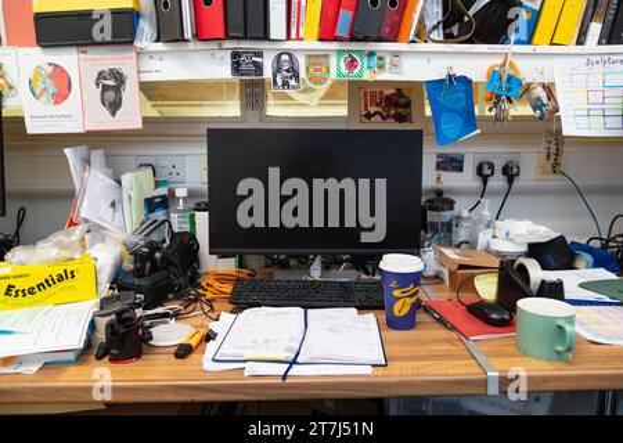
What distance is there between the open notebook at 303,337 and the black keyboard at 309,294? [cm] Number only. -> 18.0
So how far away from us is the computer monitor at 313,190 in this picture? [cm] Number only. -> 131.4
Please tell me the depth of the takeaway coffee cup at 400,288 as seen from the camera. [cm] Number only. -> 105.6
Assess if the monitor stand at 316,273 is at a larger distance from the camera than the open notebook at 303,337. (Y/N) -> Y
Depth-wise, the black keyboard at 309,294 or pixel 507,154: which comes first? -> black keyboard at 309,294
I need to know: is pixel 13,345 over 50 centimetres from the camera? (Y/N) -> Y
